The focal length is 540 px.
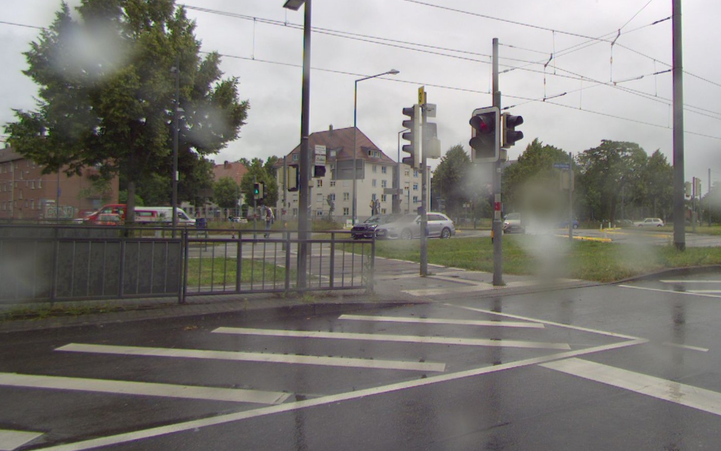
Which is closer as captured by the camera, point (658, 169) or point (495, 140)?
point (495, 140)

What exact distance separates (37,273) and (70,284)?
35cm

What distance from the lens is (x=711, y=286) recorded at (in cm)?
896

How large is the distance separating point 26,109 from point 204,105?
26.6 feet

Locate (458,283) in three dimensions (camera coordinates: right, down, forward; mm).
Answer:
(1787, 1004, 9736)

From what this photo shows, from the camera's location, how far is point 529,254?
15.2m

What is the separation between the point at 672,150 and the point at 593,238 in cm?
760

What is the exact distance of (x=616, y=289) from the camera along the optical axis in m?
10.4

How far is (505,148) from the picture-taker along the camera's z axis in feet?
32.1

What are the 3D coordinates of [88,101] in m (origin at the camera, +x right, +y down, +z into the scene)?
(-12.88, -5.73, 26.90)

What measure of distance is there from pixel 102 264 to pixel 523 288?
6.44 metres

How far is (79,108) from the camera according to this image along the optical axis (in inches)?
1087

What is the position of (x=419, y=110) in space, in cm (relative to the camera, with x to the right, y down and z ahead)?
(137, -252, 1217)

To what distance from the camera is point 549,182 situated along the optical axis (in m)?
72.8

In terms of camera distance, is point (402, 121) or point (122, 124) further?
point (122, 124)

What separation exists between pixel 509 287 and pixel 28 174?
3387 inches

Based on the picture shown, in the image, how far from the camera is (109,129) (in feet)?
91.4

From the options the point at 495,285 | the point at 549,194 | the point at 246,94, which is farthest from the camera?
the point at 549,194

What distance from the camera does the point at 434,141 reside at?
1227 cm

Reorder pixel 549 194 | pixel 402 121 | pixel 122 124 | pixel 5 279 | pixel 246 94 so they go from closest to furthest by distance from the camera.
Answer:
pixel 5 279
pixel 402 121
pixel 122 124
pixel 246 94
pixel 549 194

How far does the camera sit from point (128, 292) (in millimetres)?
7066

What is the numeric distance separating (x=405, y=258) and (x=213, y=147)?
22.4 meters

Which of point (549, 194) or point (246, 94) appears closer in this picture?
point (246, 94)
